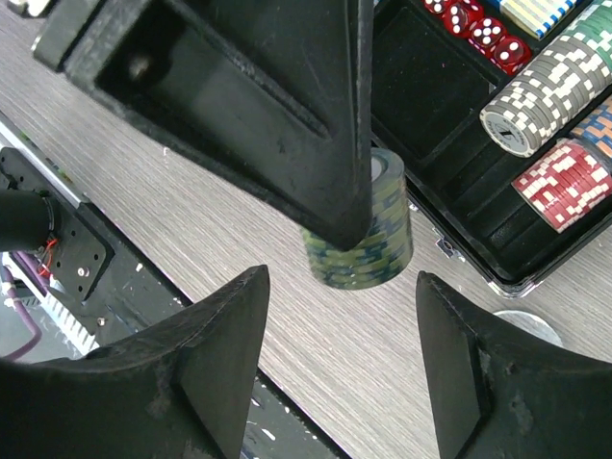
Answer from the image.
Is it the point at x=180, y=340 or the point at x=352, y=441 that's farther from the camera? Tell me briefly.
The point at x=352, y=441 is the more distant one.
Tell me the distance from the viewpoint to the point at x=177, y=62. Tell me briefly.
3.3 inches, roughly.
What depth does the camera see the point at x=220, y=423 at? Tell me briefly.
Roughly 3.8 inches.
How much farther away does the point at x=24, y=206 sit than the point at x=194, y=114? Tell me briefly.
I'd say 13.5 inches.
